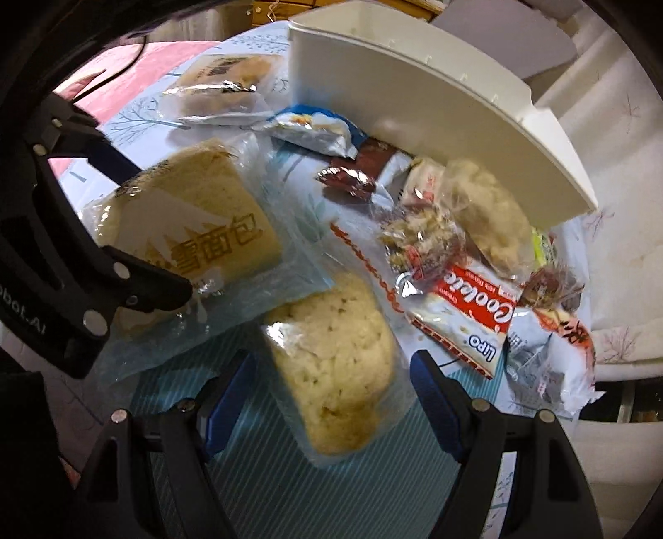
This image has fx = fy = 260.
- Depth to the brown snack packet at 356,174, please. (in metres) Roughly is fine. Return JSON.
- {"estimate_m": 0.15}
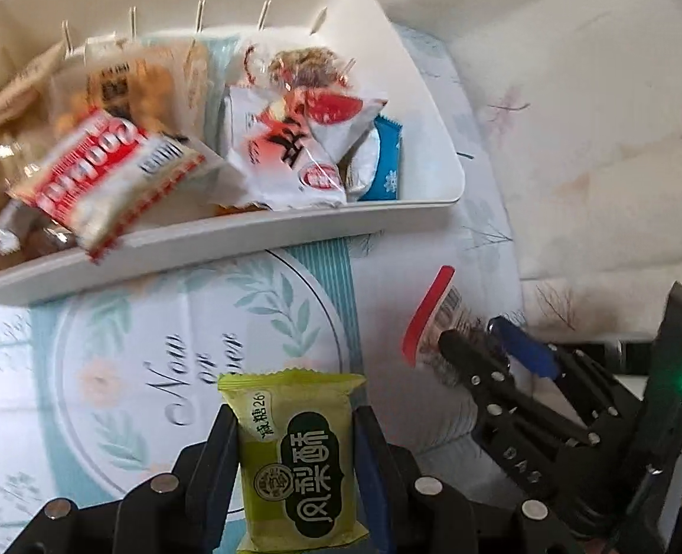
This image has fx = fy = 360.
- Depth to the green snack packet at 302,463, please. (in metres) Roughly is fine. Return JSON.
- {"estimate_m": 0.10}
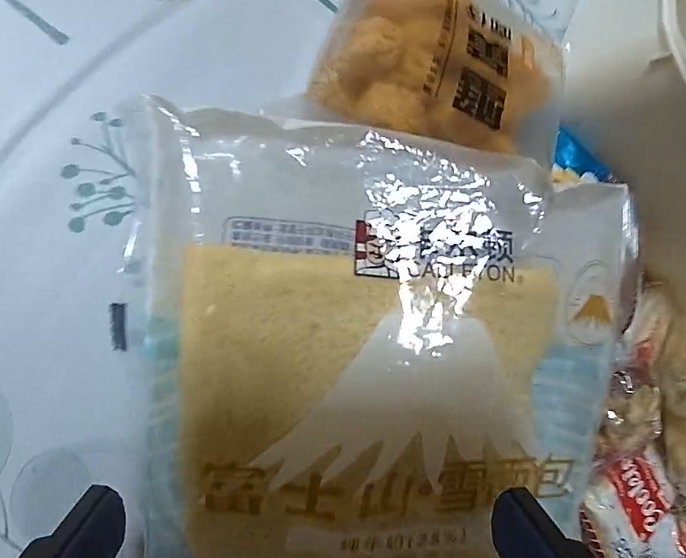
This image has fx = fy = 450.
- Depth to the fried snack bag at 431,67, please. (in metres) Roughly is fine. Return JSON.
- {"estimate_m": 0.12}
